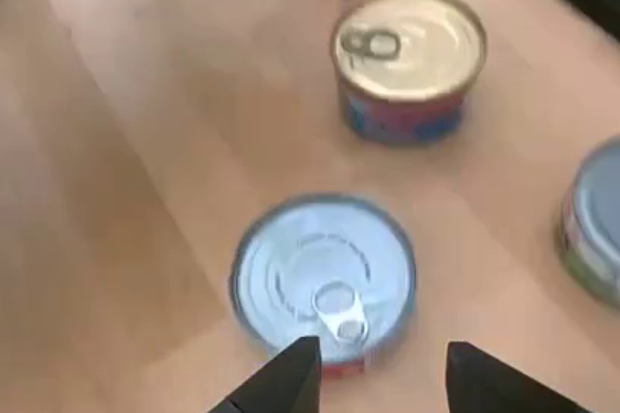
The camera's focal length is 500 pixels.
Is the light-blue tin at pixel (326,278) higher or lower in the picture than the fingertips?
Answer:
higher
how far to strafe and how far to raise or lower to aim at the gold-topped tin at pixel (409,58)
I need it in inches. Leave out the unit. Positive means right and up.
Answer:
(+1, +3)
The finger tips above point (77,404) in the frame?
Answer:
yes
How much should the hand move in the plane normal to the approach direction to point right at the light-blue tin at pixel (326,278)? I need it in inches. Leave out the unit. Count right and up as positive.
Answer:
(-1, -1)
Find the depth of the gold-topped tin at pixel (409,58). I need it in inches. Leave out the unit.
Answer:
10
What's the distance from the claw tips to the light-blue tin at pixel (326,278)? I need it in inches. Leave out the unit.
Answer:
5
